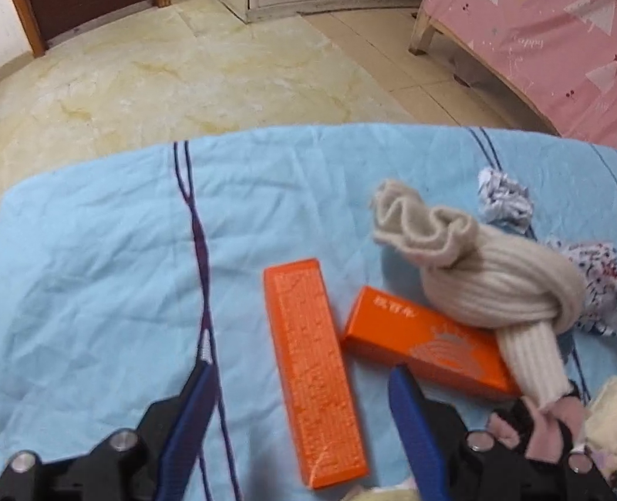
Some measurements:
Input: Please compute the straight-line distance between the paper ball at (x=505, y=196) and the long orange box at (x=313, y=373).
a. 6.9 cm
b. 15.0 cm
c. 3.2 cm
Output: b
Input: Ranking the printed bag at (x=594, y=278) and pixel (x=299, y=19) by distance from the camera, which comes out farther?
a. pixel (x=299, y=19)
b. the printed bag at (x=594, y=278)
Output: a
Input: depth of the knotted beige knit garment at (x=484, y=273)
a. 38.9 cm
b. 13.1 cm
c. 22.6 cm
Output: b
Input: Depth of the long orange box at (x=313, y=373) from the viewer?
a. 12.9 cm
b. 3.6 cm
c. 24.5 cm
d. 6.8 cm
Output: a
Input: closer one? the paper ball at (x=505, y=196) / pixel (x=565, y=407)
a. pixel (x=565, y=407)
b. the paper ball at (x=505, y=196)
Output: a
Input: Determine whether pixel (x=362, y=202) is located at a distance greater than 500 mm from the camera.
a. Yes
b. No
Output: b
